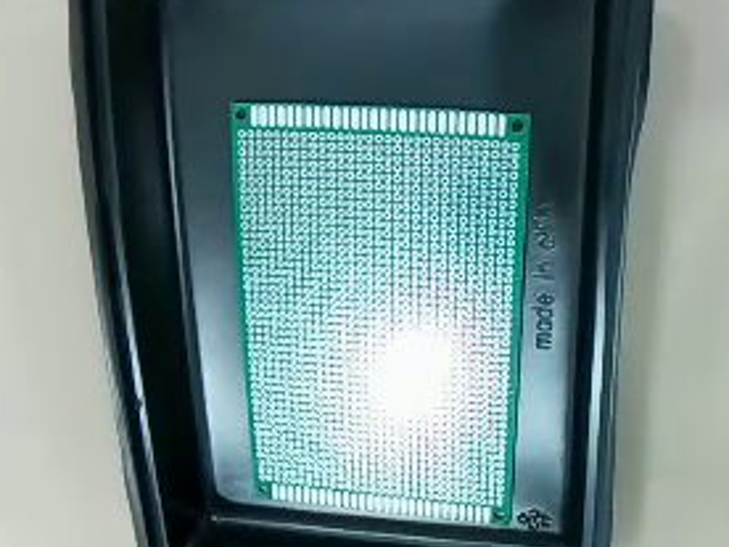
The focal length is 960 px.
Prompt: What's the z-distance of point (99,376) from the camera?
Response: Point (99,376) sits about 290 mm away.

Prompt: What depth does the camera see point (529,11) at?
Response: It's 223 mm away.

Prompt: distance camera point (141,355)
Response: Approximately 256 mm.

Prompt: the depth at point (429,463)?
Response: Around 268 mm.

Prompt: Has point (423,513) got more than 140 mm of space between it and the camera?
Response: yes

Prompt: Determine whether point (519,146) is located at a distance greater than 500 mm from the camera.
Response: no

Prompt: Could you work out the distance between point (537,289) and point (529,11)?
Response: 71 mm

